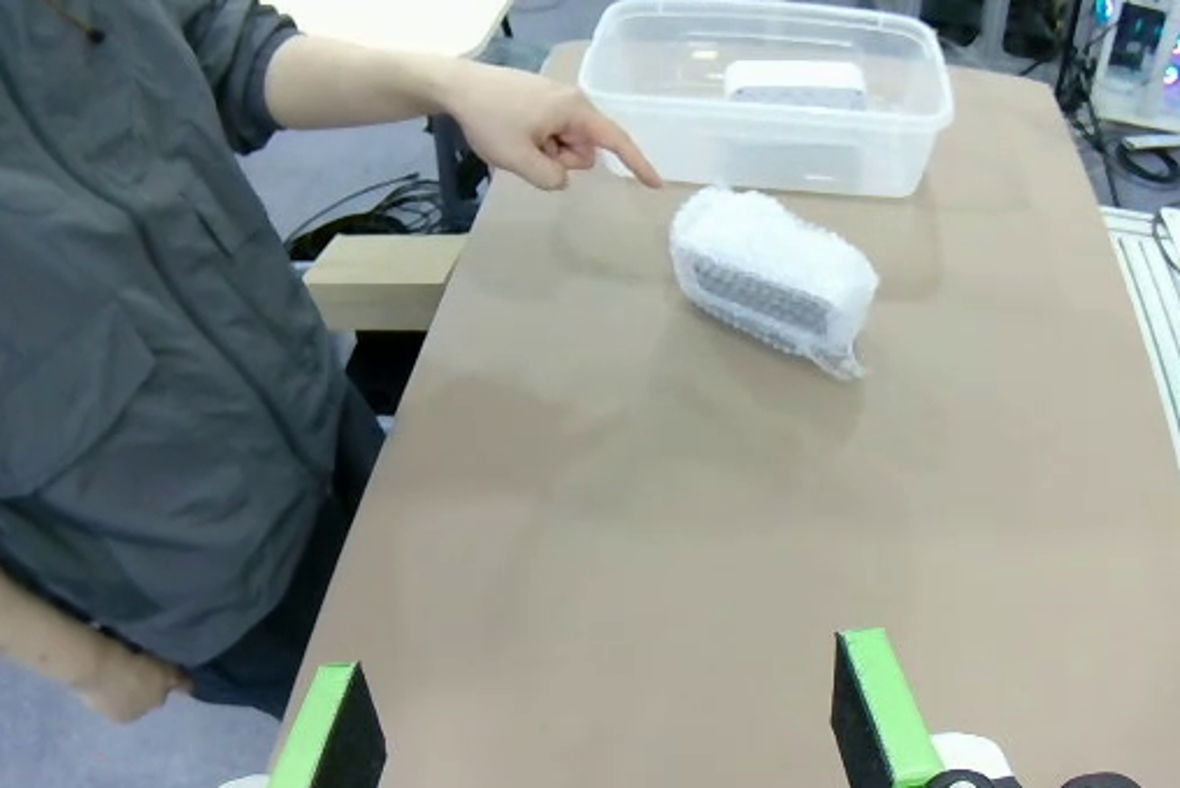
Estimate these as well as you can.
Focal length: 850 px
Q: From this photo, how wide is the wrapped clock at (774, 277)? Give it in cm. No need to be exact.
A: 9 centimetres
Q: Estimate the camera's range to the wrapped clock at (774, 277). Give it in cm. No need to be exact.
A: 57 centimetres
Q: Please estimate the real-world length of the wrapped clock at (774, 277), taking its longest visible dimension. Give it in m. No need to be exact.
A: 0.16 metres
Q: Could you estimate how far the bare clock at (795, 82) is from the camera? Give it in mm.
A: 727 millimetres
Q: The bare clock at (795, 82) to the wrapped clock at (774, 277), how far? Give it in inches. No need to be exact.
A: 11 inches
